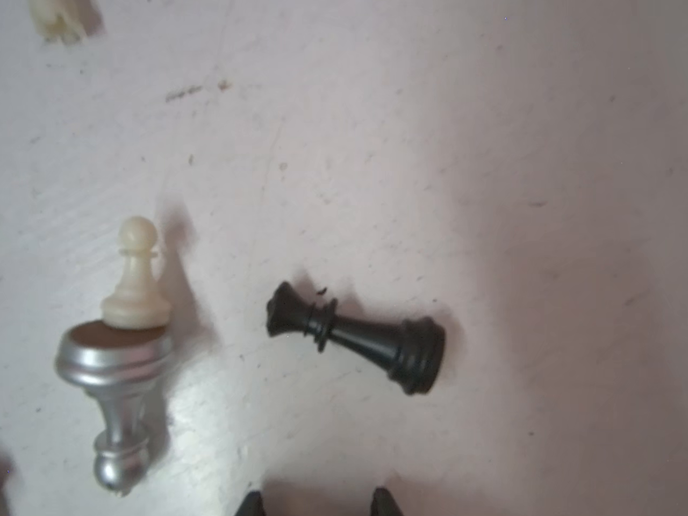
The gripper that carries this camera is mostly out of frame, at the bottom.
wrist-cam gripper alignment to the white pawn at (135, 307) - 4.5 cm left and 4.9 cm up.
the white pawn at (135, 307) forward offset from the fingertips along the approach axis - 1.3 cm.
